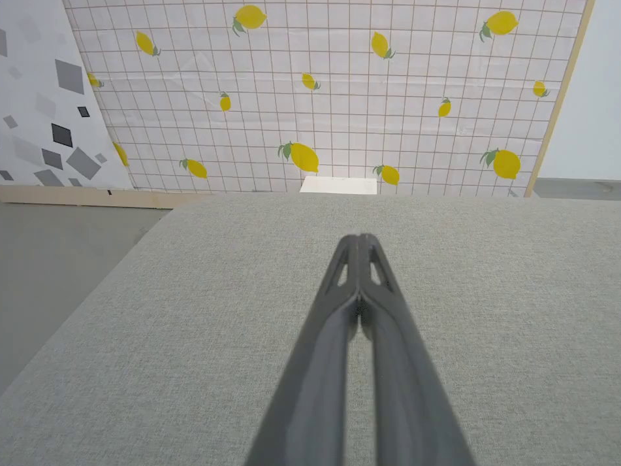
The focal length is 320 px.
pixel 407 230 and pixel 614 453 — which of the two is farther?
pixel 407 230

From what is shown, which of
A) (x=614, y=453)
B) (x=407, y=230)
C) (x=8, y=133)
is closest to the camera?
(x=614, y=453)

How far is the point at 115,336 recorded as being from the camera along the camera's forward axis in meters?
0.294

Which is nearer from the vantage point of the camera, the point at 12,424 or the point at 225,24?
the point at 12,424

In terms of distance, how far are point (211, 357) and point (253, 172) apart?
2.700ft

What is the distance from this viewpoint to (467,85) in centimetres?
77.5

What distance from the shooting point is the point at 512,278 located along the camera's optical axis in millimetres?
292

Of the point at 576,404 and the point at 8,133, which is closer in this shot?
the point at 576,404

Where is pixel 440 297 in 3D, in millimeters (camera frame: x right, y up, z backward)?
(117, -58, -282)

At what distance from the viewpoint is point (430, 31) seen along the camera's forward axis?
724 mm

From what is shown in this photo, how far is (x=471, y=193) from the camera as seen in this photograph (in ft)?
3.104

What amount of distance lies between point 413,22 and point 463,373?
0.791 meters

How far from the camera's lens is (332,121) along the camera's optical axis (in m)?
0.892

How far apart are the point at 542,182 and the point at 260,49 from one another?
103.3 centimetres

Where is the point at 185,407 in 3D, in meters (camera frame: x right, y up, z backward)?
(-0.087, -0.121, -0.235)

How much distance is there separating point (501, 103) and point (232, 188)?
32.71 inches

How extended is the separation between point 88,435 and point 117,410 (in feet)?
0.067

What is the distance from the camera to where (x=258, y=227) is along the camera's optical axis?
412mm

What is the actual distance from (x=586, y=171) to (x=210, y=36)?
1276mm

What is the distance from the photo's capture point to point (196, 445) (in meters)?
0.215

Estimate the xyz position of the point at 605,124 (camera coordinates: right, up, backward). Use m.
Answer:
(0.961, 0.354, -0.916)

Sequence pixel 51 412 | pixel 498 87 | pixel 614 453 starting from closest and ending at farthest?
pixel 614 453
pixel 51 412
pixel 498 87

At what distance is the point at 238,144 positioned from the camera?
978 millimetres
